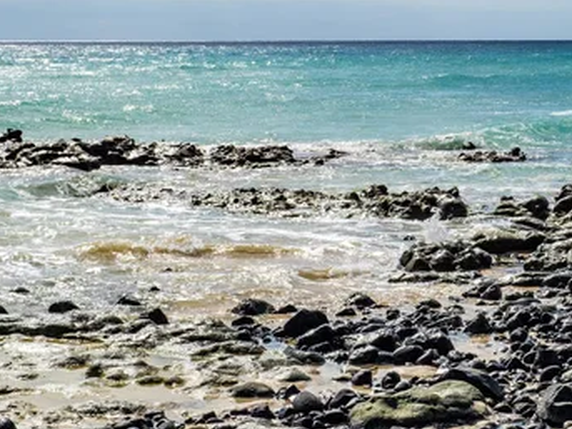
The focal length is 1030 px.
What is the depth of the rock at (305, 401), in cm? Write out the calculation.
Edge pixels: (290, 402), (323, 402)
True span ≈ 27.6 cm
Span in pixels = 323 - 290 = 33 px
Depth = focal length * true span / span in pixels = 1030 * 27.6 / 33 = 861.5 cm
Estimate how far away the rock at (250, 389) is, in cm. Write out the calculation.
Edge pixels: (230, 392), (274, 390)
True span ≈ 38.8 cm
Span in pixels = sqrt((274 - 230)^2 + (392 - 390)^2) = 44 px
Depth = focal length * true span / span in pixels = 1030 * 38.8 / 44 = 908.3 cm
